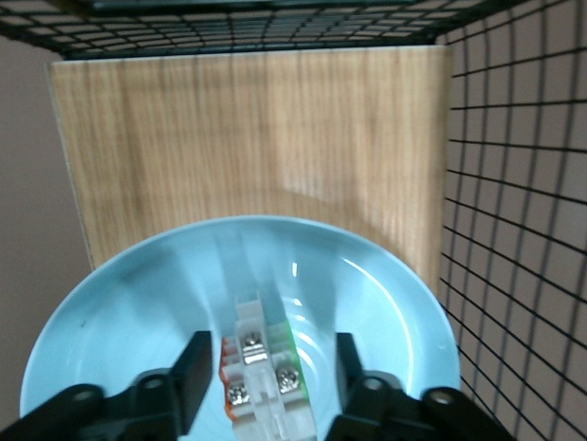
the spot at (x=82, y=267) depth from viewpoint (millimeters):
308
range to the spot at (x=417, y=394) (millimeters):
170
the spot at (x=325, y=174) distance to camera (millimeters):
152
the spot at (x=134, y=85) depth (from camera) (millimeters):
133
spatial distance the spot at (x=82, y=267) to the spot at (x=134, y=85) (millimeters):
230
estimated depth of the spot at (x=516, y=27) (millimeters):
300
